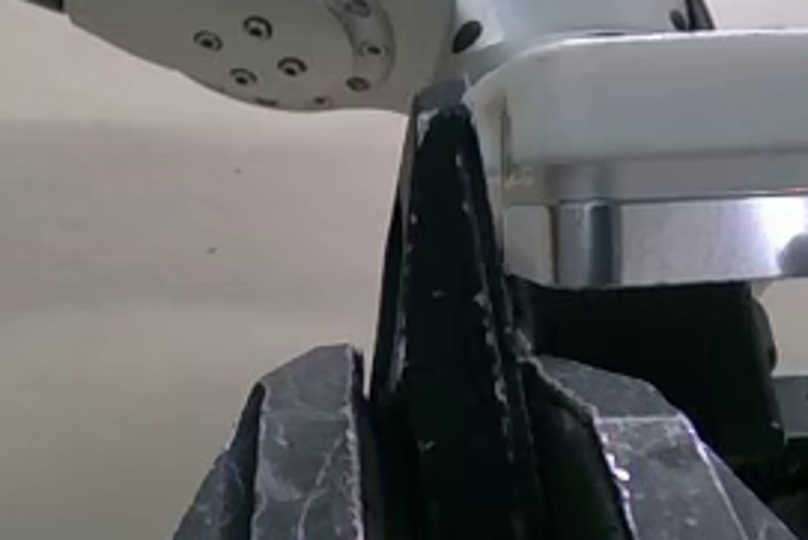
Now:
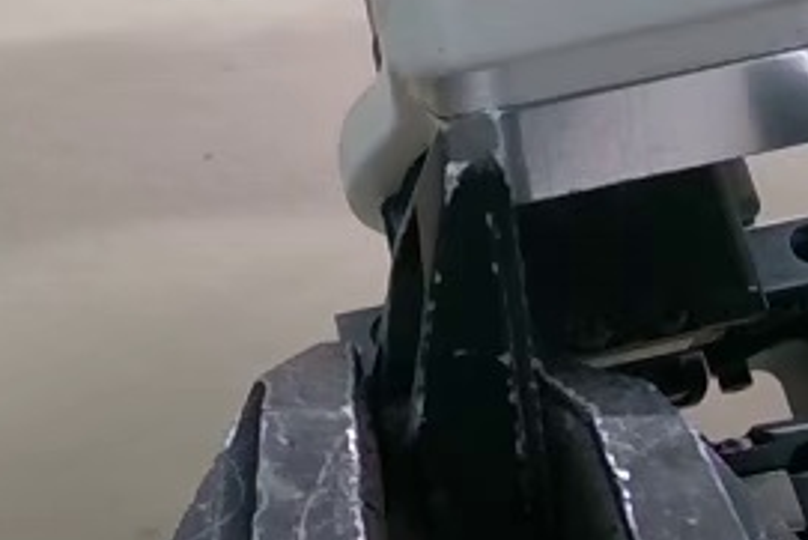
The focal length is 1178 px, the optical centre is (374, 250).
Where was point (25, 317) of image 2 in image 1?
[14, 380]
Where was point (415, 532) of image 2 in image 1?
on the gripper
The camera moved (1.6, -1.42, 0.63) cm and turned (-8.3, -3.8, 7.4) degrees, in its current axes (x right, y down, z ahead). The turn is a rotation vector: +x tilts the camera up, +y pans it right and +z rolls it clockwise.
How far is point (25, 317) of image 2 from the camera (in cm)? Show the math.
Match in image 1: (14, 380)
Lens distortion: small
Corrected for the turn = (14, 380) rotated by (8.3, 3.8, -7.4) degrees = (109, 248)
Disparity in x = 109 − 25 = 84 px
Pixels from centre = 109 − 374 = -265 px
Depth = (focal length × move right − pixels from centre × move ahead) / disparity = (1178 × 1.6 − (-265) × 0.63) / 84 = (1884.8 − (-166.95)) / 84 = 2051.75 / 84 = 24.4 cm
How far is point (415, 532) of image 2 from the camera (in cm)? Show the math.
Match in image 1: it moves with the camera, so can't triangulate
Depth ≈ 8.5 cm
